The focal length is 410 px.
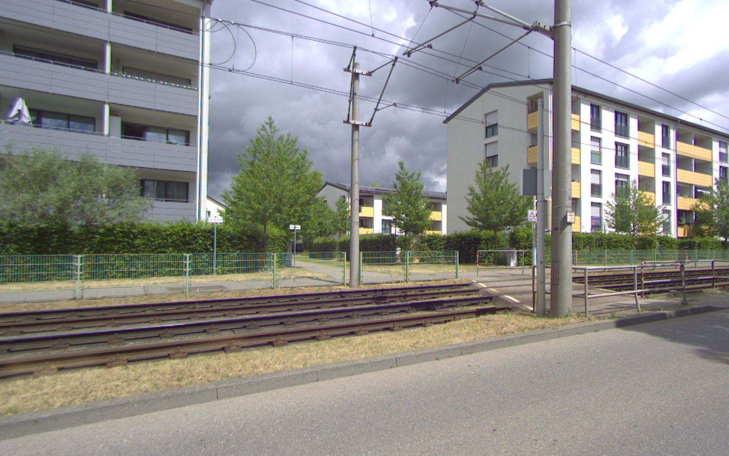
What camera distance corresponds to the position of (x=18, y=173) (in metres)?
15.2

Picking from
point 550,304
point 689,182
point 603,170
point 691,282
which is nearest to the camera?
point 550,304

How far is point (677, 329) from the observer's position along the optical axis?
6613 mm

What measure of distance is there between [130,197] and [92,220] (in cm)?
155

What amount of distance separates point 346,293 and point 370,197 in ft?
143

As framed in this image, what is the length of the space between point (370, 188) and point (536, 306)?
47.2 meters

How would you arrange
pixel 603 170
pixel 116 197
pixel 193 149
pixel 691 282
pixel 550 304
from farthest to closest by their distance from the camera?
pixel 603 170 → pixel 193 149 → pixel 116 197 → pixel 691 282 → pixel 550 304

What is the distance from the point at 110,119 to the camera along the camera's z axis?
19.3 metres

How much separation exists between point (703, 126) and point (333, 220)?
42.1 m

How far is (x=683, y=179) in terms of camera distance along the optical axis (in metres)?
44.6

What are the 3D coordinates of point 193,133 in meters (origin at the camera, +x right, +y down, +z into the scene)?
(-9.39, -4.98, 22.47)

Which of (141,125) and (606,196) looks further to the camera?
(606,196)

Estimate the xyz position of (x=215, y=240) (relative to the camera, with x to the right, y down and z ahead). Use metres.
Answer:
(-6.27, 0.50, 17.16)

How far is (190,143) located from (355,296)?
16085 mm

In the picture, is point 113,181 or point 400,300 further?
point 113,181

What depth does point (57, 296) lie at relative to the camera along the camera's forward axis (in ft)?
32.1

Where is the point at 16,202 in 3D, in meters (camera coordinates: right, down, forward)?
(-11.70, -0.84, 13.59)

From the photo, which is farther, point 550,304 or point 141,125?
point 141,125

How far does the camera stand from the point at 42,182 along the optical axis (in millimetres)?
14514

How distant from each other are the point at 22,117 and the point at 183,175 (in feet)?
23.1

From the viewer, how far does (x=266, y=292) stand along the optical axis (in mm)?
11122

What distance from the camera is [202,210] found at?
67.5 ft

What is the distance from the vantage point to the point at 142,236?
50.8 feet
